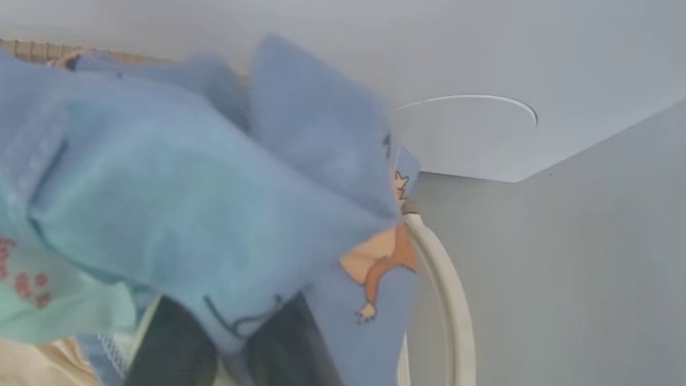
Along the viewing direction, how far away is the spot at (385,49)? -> ~233 mm
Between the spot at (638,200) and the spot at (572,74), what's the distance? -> ~244 mm
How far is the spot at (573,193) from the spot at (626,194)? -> ~53 mm
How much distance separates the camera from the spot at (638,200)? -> ~460 mm
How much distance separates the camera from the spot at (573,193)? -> ~438 mm
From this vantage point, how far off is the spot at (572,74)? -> ~263 mm
